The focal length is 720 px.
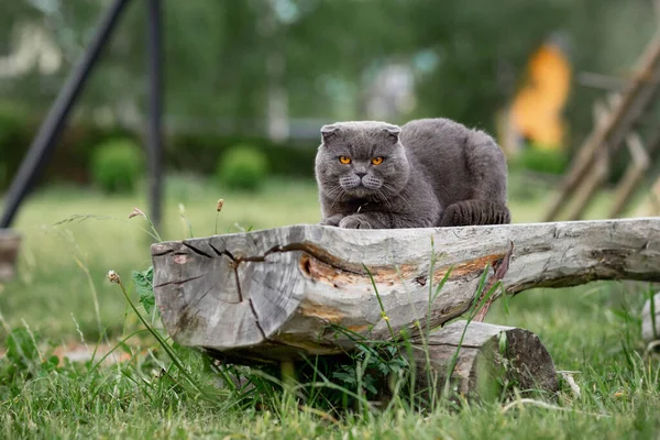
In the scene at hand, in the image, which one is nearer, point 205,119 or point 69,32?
point 69,32

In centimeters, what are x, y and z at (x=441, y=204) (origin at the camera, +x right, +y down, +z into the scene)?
(49, -7, 315)

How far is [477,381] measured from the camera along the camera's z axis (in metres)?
2.32

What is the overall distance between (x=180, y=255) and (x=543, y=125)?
2078 cm

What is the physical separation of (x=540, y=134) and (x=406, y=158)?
20036mm

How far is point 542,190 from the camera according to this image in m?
16.3

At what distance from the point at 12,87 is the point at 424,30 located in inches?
547

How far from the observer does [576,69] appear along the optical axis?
65.8 ft

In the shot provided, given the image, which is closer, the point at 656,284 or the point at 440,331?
the point at 440,331

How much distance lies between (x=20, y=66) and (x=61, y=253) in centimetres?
1898

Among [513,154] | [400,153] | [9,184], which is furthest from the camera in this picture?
[513,154]

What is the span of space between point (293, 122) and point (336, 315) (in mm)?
42280

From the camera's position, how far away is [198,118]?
29.0 meters

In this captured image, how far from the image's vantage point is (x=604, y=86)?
6262 mm

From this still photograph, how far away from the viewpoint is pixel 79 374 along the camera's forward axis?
2936mm

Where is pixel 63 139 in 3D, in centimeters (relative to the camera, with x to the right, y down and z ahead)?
(-702, -213, 1888)

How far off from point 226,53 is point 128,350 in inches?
987

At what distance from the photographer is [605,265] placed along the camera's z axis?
2.90m

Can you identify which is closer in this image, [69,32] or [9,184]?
[9,184]

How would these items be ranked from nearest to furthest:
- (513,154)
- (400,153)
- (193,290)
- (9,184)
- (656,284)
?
(193,290) < (400,153) < (656,284) < (9,184) < (513,154)

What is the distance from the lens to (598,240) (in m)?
2.85

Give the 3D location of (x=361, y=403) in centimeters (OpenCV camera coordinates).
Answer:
(10, 57, 223)

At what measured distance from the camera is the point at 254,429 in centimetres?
213
